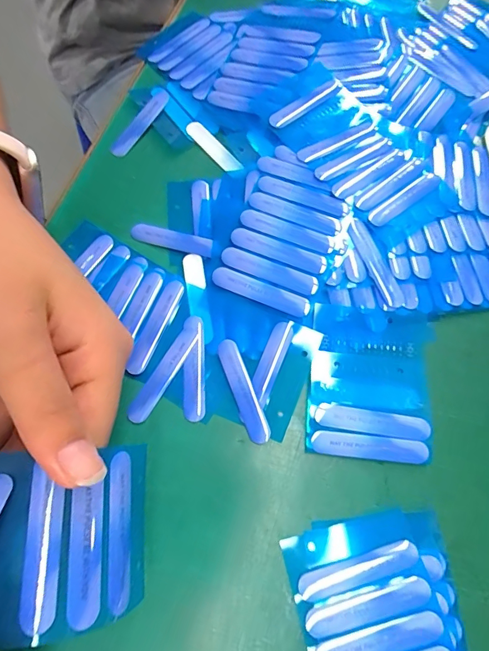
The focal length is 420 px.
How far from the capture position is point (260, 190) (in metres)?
0.229

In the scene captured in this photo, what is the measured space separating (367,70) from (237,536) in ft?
0.883

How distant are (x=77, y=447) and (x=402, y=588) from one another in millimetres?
139

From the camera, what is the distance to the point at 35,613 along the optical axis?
12.8 cm

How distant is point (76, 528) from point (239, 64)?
10.60 inches

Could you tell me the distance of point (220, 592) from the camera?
0.172m

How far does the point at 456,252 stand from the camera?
8.88 inches

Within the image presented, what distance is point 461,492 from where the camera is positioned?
0.187 meters

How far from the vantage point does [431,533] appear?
0.181 m

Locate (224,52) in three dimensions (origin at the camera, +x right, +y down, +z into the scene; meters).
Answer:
(-0.013, -0.179, 0.275)

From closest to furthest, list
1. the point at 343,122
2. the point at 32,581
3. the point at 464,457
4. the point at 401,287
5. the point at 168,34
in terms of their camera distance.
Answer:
1. the point at 32,581
2. the point at 464,457
3. the point at 401,287
4. the point at 343,122
5. the point at 168,34

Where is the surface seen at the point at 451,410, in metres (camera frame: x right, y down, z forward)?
(0.099, 0.041, 0.200)

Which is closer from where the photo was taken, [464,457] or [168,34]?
[464,457]

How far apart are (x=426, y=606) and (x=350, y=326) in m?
0.120

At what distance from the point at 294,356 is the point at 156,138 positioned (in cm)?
16.0

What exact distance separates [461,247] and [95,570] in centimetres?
22.4

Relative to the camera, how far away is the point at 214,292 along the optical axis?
21.6cm

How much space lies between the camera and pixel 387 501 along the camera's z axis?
186mm

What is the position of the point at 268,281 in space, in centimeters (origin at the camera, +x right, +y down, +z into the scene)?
(1.2, -2.2, 21.2)

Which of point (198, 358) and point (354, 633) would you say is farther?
point (198, 358)

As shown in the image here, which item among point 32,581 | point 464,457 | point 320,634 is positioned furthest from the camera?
point 464,457

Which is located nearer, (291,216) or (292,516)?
(292,516)

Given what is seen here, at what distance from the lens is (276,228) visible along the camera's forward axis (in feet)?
0.716
